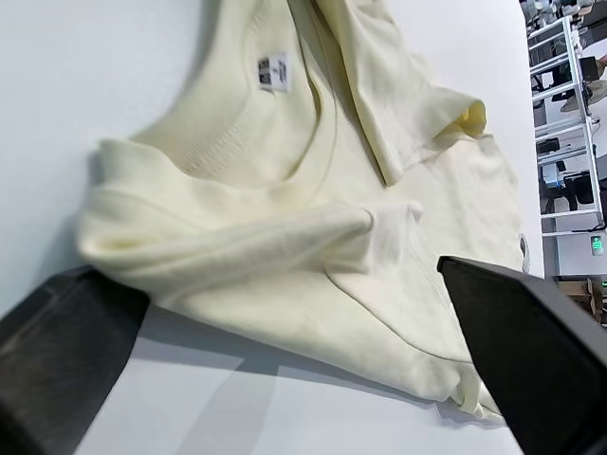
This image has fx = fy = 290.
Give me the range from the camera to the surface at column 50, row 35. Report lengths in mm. 78 millimeters.
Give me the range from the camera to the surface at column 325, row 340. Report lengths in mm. 110 millimeters.
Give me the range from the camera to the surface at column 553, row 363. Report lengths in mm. 55 millimeters.
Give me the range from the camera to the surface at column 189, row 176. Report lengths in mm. 87 millimeters.
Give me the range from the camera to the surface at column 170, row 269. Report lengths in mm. 72 millimeters.
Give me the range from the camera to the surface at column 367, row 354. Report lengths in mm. 127 millimeters.
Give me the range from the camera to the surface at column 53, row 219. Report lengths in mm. I'd say 75 millimeters.
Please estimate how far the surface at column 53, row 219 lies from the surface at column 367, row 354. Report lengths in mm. About 121 millimeters.
